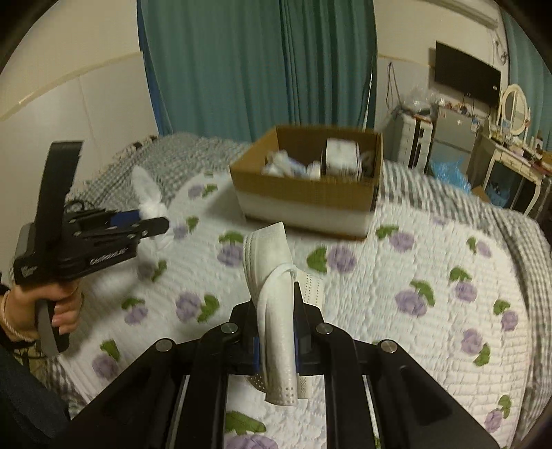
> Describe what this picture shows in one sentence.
A black gripper holds a crumpled white item above a bed with a purple-flower-patterned cover, where an open box sits near teal curtains, while a hand at the left grips another black gripper device holding something white.
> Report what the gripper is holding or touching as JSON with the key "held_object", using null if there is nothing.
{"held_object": "crumpled white cloth or paper"}
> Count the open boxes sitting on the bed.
There is one open box on the bed.
> By how much does the camera's distance to pixel <228, 57> exceed its distance to pixel <306, 253>, in mm? Number only.
779
> Please tell me the depth of the open cardboard box at <303, 193> as seen from the camera. Measure in mm. Number only.
281
